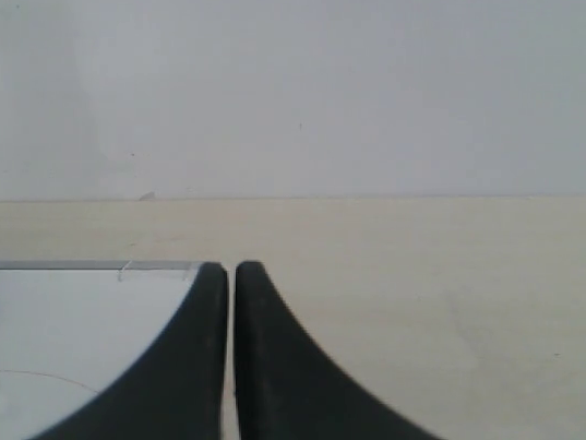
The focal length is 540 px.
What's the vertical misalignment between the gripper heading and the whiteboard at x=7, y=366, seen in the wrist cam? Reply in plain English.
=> 23.3 cm down in the wrist view.
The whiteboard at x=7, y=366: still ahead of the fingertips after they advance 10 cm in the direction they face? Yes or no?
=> Yes
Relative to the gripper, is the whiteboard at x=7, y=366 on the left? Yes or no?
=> Yes
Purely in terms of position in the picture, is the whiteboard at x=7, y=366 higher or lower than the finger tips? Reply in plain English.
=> The whiteboard at x=7, y=366 is lower in the picture.
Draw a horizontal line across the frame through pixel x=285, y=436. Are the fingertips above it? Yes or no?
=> Yes.
